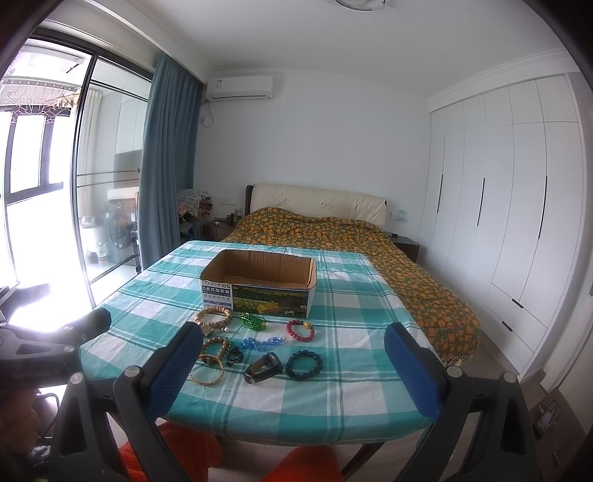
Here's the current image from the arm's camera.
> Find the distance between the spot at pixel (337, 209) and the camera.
Looks like 264.4 centimeters.
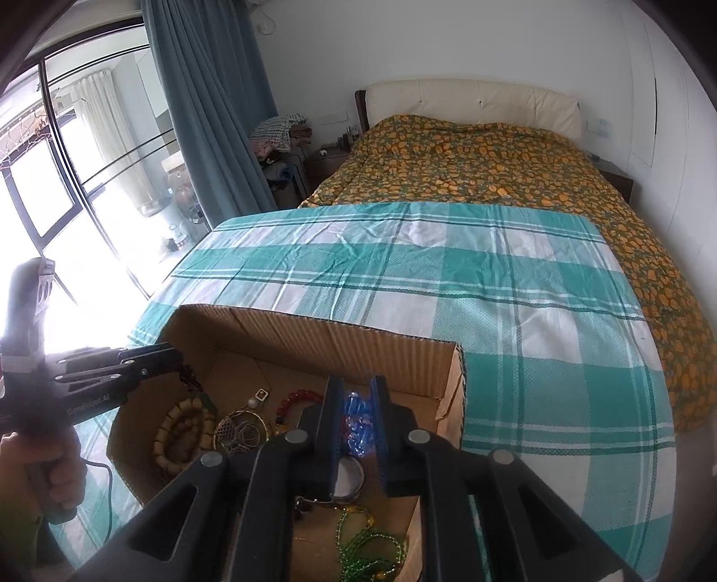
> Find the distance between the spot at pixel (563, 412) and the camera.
Looks like 18.7 centimeters.
